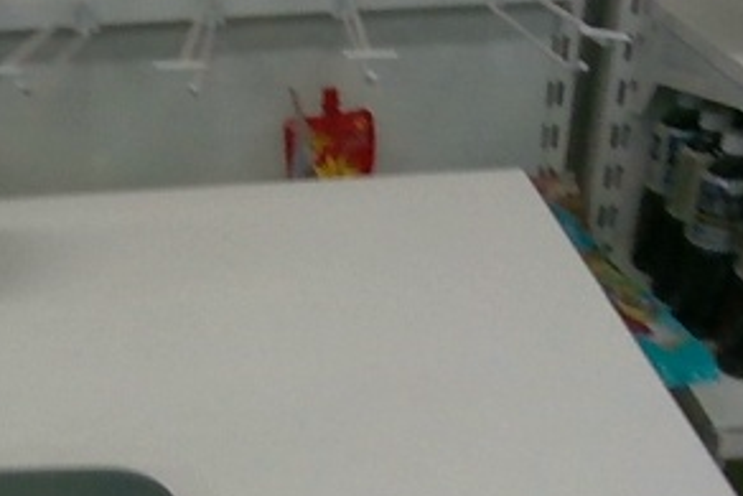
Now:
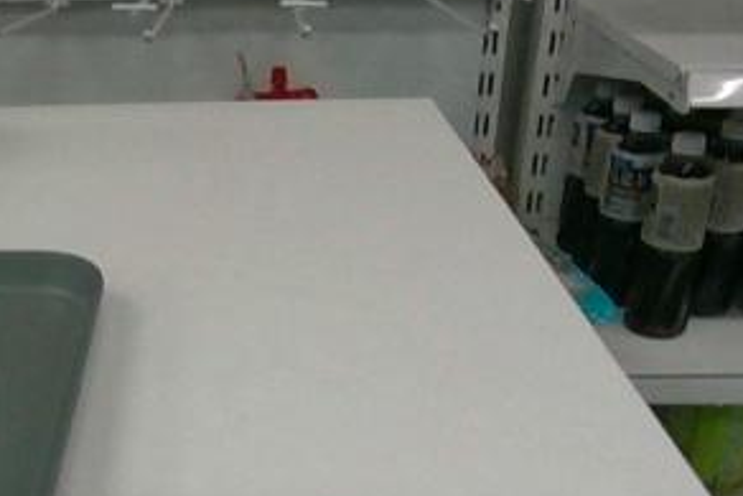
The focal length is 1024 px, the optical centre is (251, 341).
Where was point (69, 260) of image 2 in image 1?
[135, 479]
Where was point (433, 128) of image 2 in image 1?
[531, 216]
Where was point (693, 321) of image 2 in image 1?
out of view
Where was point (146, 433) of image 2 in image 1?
out of view
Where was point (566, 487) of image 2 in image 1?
out of view
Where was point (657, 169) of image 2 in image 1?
out of view
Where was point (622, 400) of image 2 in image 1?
out of view
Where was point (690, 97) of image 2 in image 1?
out of view
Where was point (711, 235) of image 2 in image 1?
out of view
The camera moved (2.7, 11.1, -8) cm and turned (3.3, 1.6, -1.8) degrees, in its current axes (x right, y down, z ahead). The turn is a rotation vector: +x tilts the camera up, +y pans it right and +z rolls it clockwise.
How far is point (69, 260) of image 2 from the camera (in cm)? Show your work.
In image 1: (135, 479)
Lens distortion: small
With the camera's turn undone = (135, 479) rotated by (-3.3, -1.6, 1.8) degrees = (99, 536)
Parallax in y = 536 − 260 = 276 px
Pixels from centre = 536 − 341 = 195 px
Depth = (focal length × move down − pixels from centre × move ahead) ÷ parallax = (1024 × 11.1 − 195 × (-8)) ÷ 276 = (11366.4 − (-1560)) ÷ 276 = 12926.4 ÷ 276 = 46.8 cm
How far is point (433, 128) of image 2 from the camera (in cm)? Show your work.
In image 1: (531, 216)
Lens distortion: small
With the camera's turn undone = (531, 216) rotated by (-3.3, -1.6, 1.8) degrees = (502, 284)
Parallax in y = 284 − 128 = 156 px
Pixels from centre = 284 − 341 = -57 px
Depth = (focal length × move down − pixels from centre × move ahead) ÷ parallax = (1024 × 11.1 − (-57) × (-8)) ÷ 156 = (11366.4 − 456) ÷ 156 = 10910.4 ÷ 156 = 69.9 cm
